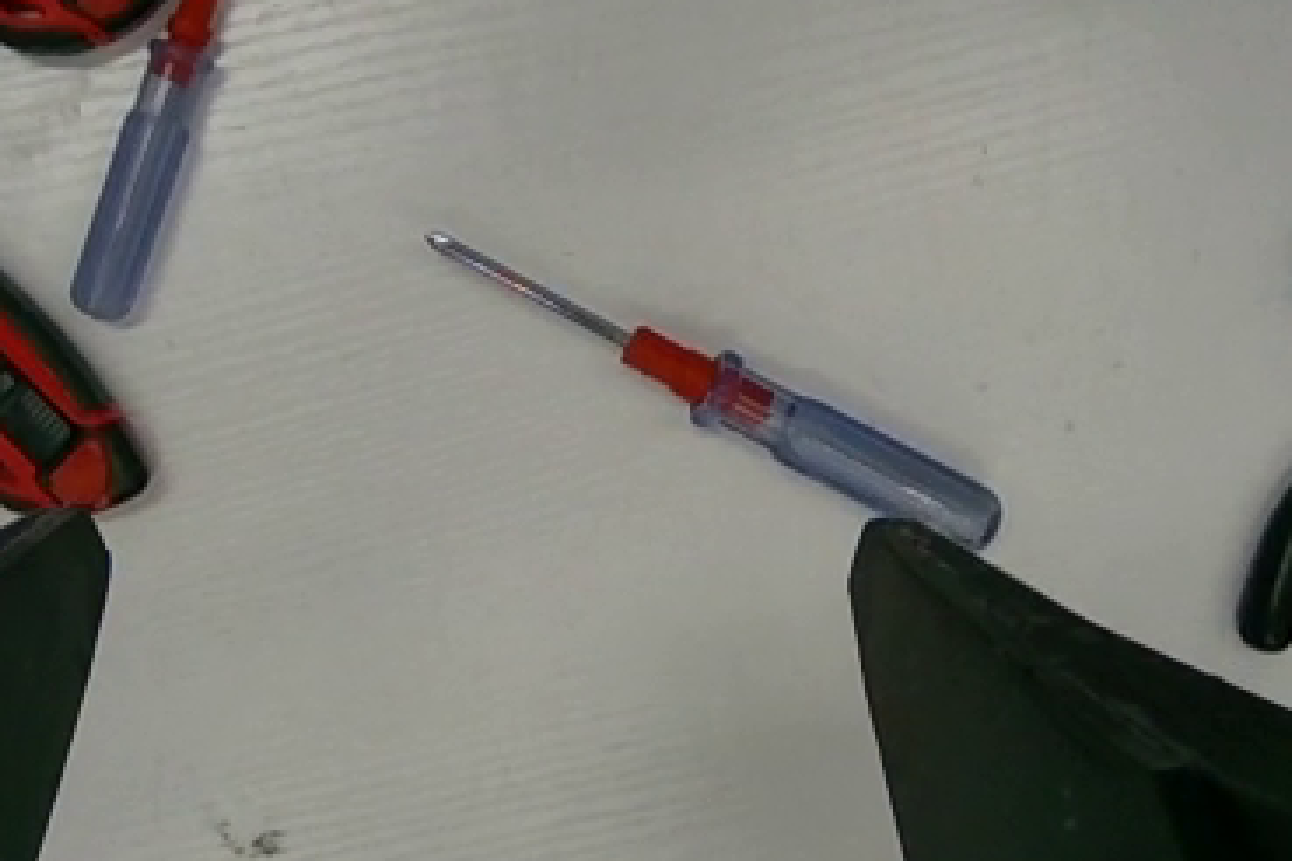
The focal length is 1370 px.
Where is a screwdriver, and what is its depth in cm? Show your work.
Position in the image: (768, 421)
Edge pixels: (426, 238), (995, 533)
Apparent size = √((995 − 426)² + (533 − 238)²) = 641 px
Physical size ≈ 15.7 cm
Depth = focal length × physical size ÷ apparent size = 1370 × 15.7 ÷ 641 = 33.6 cm
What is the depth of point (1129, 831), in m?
0.084
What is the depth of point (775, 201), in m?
0.344
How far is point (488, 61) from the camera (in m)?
0.340
